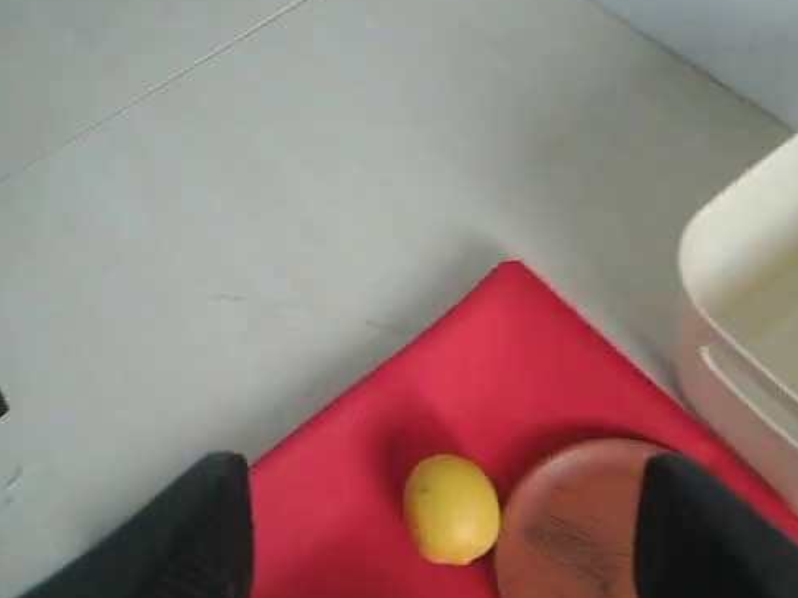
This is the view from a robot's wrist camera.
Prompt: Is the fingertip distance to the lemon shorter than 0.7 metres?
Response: yes

